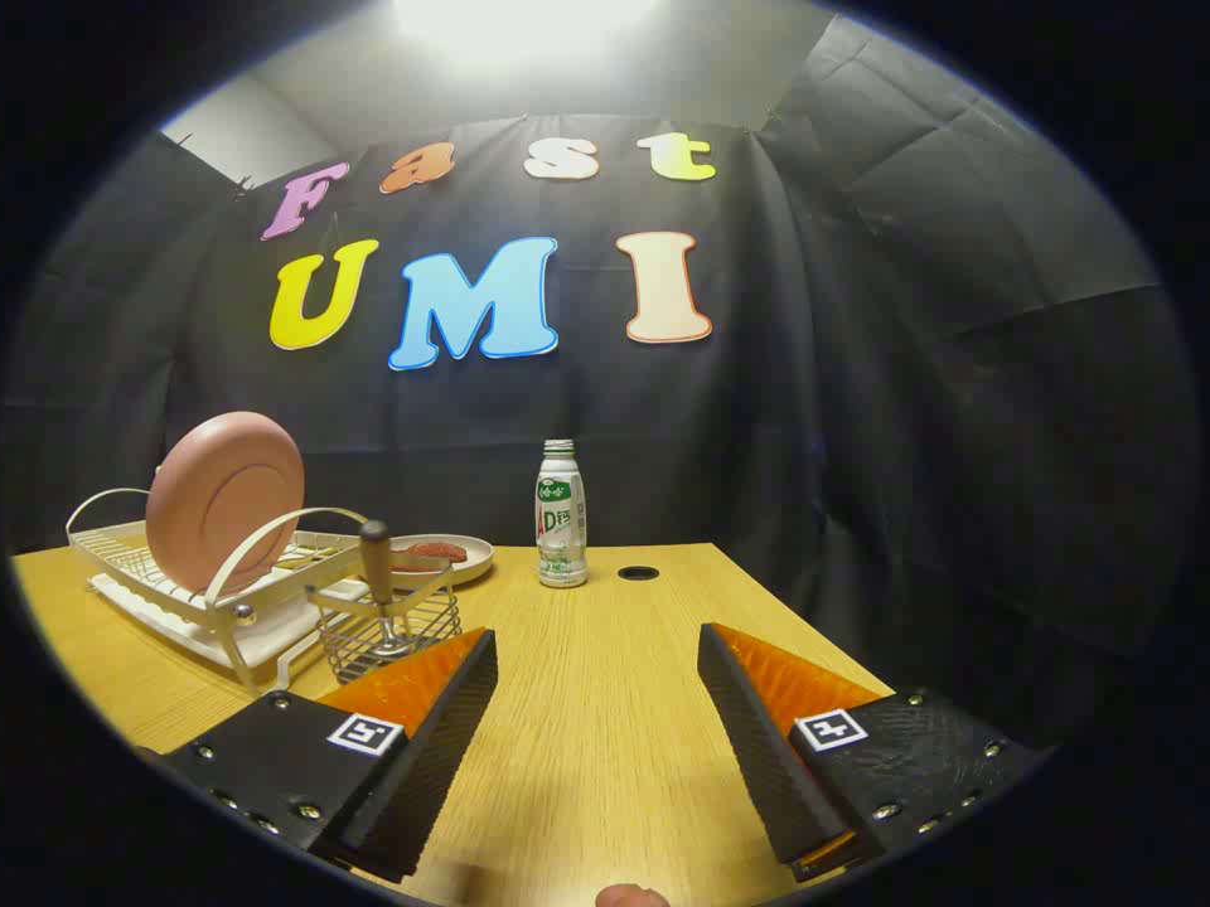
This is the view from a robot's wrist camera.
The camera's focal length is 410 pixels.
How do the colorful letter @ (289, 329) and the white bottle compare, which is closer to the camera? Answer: The white bottle.
